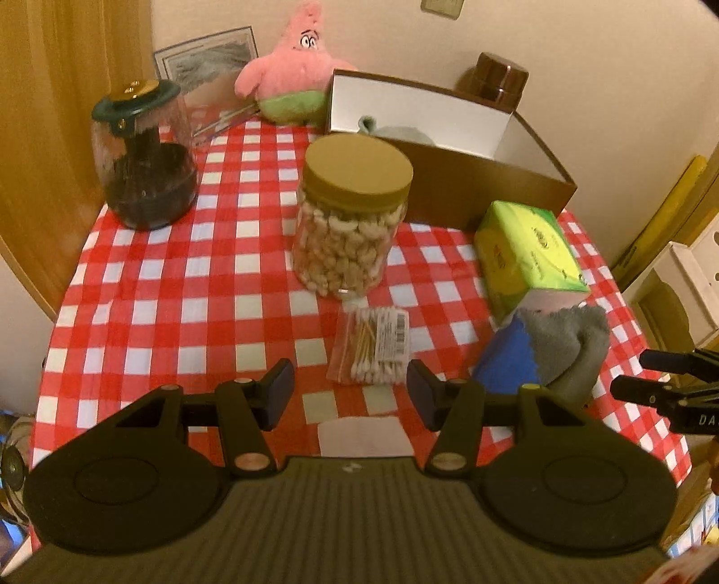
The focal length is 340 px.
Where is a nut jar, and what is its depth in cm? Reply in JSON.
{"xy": [353, 191], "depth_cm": 24.2}
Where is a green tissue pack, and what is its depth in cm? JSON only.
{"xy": [530, 268], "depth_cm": 30.6}
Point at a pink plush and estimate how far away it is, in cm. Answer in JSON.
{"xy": [293, 77], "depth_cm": 46.5}
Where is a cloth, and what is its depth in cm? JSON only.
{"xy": [557, 351], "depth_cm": 26.2}
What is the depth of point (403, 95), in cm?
51.0
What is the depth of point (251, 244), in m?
0.372
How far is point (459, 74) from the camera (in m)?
0.616
